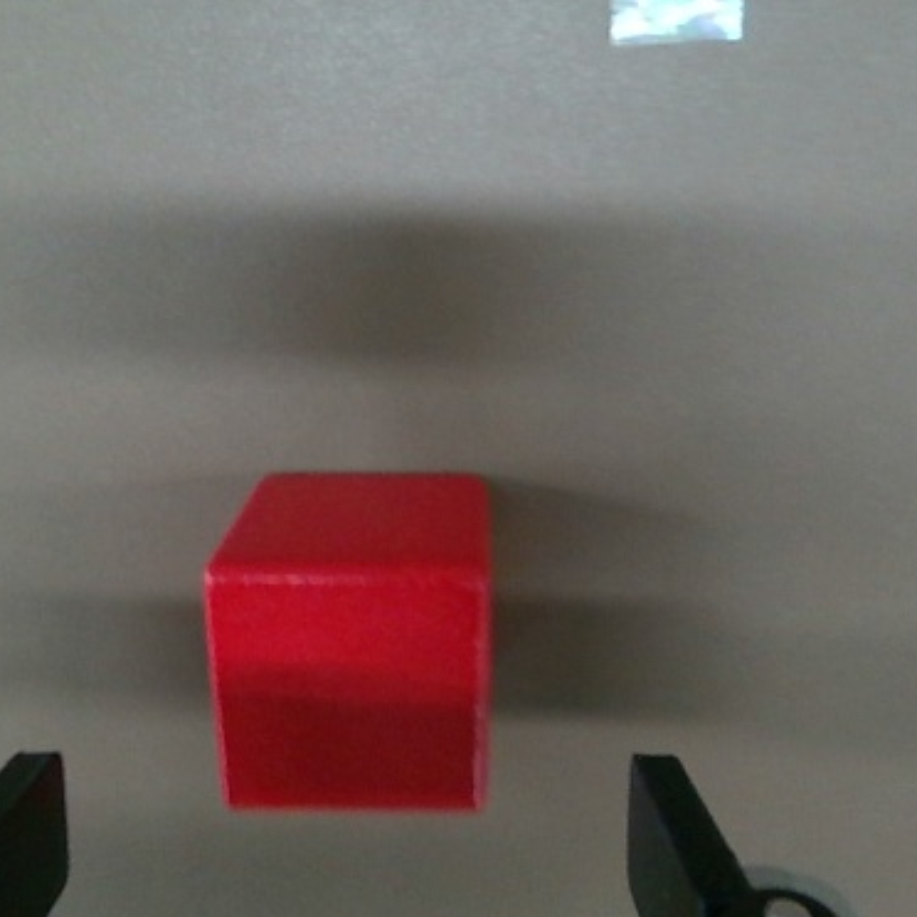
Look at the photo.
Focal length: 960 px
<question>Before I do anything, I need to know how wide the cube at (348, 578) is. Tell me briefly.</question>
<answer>Best guess: 5 centimetres.</answer>
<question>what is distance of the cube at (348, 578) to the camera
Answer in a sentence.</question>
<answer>I'd estimate 16 centimetres.</answer>
